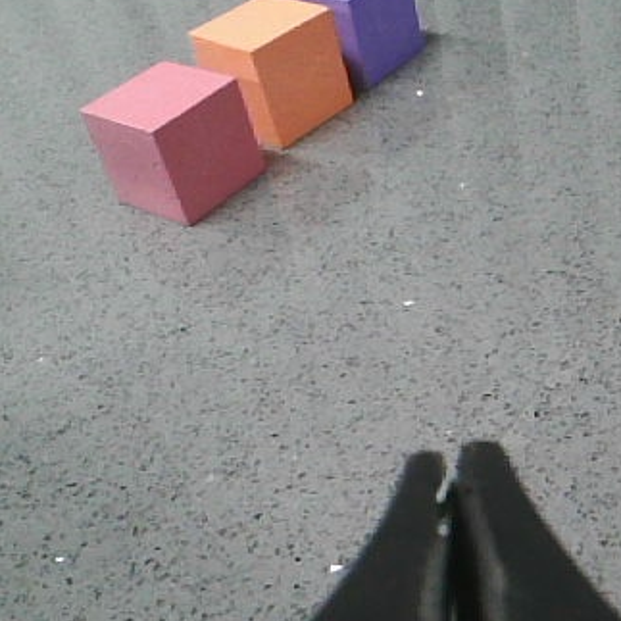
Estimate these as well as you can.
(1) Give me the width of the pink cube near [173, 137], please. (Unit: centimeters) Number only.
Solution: 8.2
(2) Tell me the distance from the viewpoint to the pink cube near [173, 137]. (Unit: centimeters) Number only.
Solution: 47.6
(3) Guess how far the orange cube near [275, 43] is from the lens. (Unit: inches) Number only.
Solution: 20.7
